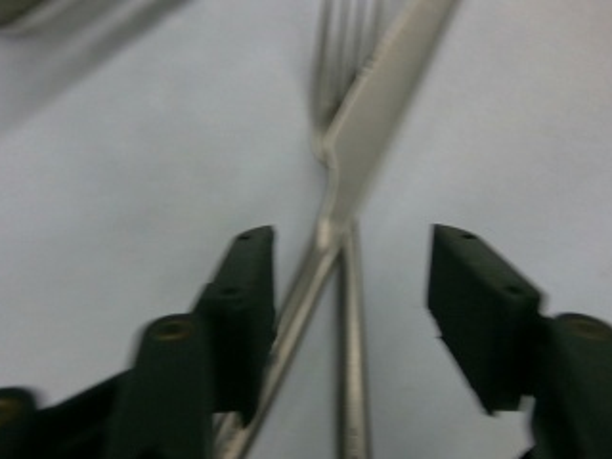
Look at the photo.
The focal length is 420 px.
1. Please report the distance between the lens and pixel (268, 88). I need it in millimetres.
Close to 151 millimetres.
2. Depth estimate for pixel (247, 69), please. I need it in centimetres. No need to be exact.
The depth is 15 centimetres.
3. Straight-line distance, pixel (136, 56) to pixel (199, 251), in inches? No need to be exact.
They're about 3 inches apart.
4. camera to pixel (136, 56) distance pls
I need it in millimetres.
Close to 145 millimetres.
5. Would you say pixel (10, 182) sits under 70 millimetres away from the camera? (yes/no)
No
